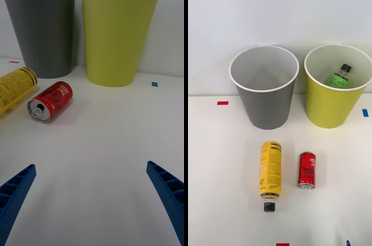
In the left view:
1. Estimate the physical length of the red can near x=50, y=101 from the picture. Answer in cm.
Maybe 10.8 cm.
2. Estimate the distance that separates the red can near x=50, y=101 and the yellow-labelled plastic bottle near x=14, y=92. Answer in cm.
10.0 cm or so.
3. How far does the camera sit from the yellow-labelled plastic bottle near x=14, y=92 in cm?
32.7 cm from the camera.
4. I'm wondering whether the red can near x=50, y=101 is less wide than 9 cm. (yes/no)
yes
